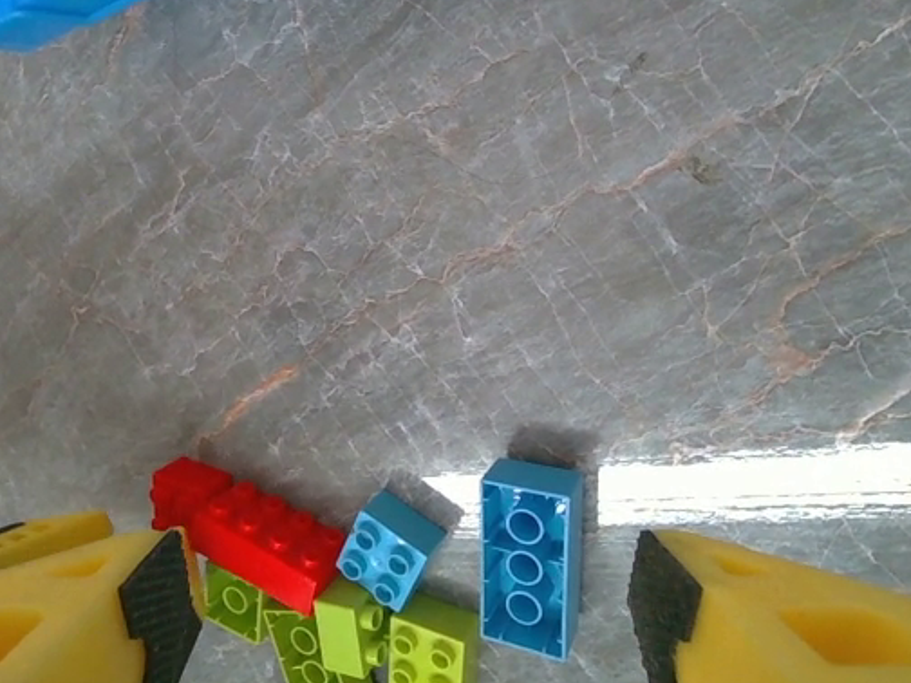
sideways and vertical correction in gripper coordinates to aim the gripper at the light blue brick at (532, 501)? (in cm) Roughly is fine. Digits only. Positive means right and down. (4, 10)
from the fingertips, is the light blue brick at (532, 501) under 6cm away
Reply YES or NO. NO.
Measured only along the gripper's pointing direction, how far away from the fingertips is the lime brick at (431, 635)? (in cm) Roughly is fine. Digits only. 12
